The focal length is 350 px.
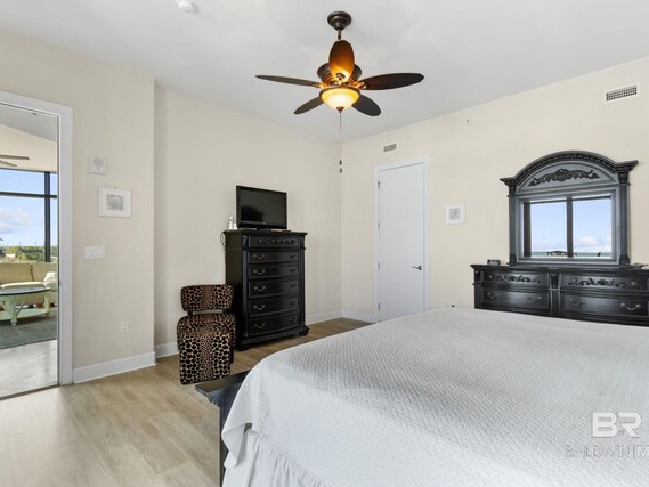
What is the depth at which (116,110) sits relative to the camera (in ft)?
11.3

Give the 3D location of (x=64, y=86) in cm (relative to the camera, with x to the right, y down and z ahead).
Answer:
(-227, -138, 317)

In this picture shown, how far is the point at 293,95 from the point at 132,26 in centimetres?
166

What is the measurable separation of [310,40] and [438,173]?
2.47m

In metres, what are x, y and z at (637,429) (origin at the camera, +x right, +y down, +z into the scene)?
(0.80, 0.47, 0.85)

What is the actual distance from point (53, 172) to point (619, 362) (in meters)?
4.14

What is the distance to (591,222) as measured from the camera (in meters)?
3.36

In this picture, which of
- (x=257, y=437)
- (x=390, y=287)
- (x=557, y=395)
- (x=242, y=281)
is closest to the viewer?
(x=557, y=395)

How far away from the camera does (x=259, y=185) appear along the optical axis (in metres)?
4.83

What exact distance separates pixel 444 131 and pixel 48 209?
173 inches

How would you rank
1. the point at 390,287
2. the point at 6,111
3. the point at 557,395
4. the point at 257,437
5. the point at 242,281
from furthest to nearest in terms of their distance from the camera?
the point at 390,287
the point at 242,281
the point at 6,111
the point at 257,437
the point at 557,395

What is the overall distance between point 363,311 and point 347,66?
3.94 m

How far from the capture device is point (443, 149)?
4.54m

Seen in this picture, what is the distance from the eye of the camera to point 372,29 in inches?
107

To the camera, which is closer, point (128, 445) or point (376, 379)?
point (376, 379)

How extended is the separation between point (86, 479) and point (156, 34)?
3.11 meters

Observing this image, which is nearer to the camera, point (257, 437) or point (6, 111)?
point (257, 437)

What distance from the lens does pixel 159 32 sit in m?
2.88

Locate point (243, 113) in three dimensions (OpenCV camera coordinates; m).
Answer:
(-1.05, -1.70, 4.61)

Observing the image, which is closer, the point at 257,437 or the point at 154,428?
the point at 257,437

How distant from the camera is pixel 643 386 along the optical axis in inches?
43.3

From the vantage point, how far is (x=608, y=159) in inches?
127

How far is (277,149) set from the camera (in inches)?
198
